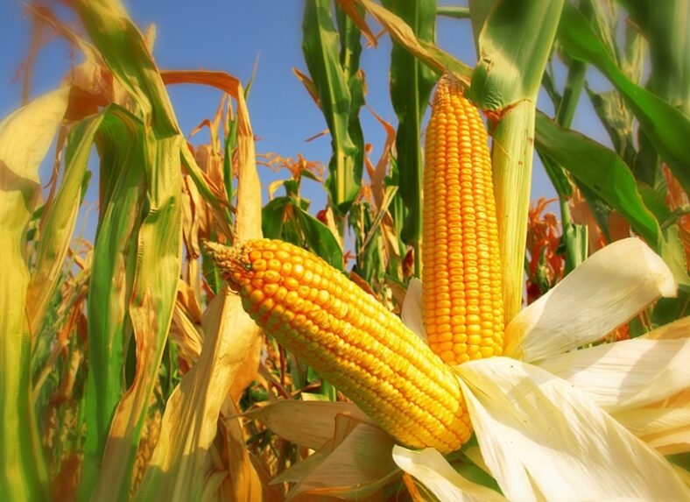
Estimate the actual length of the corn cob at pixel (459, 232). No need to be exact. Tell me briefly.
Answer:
About 7 inches.
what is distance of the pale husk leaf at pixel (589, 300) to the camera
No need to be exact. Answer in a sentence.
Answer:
The camera is 21 inches from the pale husk leaf at pixel (589, 300).
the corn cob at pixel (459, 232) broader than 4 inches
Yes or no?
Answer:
no
